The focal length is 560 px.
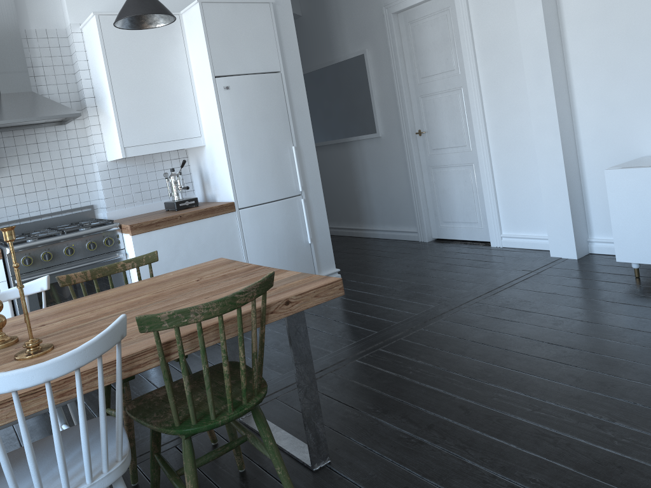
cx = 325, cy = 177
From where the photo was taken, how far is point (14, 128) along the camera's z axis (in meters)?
4.06

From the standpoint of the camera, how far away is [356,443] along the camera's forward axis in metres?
2.25

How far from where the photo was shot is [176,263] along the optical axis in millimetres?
3886

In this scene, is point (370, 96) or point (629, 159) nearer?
point (629, 159)

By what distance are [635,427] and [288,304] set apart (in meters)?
1.36

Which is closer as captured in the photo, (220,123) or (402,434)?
(402,434)

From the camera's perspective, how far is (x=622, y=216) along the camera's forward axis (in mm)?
3578

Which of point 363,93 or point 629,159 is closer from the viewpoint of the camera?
point 629,159

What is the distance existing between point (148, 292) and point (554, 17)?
3543 mm

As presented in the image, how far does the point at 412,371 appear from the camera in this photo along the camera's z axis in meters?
2.82

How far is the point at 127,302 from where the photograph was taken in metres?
2.24

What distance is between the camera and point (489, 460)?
6.56ft

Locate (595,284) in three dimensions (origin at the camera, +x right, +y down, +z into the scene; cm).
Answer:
(176, 70, 364)

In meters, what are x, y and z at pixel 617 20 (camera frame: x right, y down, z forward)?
(2.05, -1.10, 3.93)

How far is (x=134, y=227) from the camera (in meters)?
3.72

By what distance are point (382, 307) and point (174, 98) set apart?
2186 mm

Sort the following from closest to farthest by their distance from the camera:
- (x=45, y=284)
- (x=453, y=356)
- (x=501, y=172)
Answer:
(x=45, y=284), (x=453, y=356), (x=501, y=172)

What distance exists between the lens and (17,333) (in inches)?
80.5

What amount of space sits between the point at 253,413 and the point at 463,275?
281 cm

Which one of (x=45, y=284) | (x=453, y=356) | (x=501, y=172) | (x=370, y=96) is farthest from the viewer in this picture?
(x=370, y=96)

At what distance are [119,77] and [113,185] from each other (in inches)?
33.7

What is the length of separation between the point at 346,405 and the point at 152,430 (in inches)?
38.1

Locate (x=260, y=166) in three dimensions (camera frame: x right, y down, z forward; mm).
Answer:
(-497, -80, 4271)
